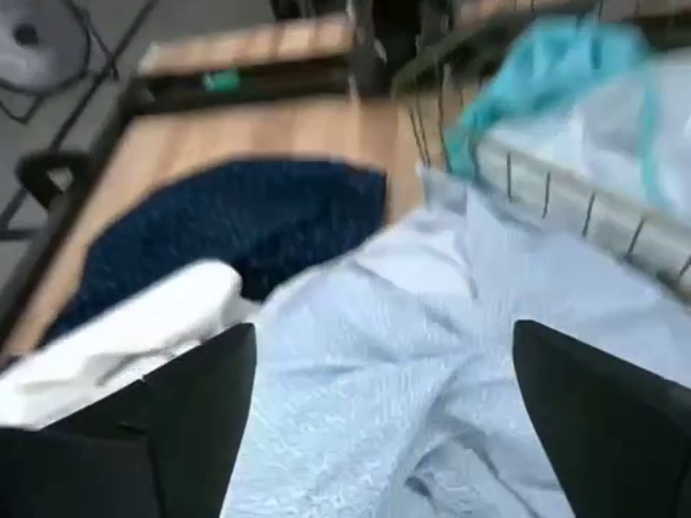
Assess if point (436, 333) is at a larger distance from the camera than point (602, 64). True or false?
false
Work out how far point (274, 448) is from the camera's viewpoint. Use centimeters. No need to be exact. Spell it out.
twenty-five centimetres
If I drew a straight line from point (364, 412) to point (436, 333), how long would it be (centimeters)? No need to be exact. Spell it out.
six centimetres
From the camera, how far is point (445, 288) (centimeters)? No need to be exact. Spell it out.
thirty centimetres
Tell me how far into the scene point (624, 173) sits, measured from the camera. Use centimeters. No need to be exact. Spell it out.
twenty-nine centimetres
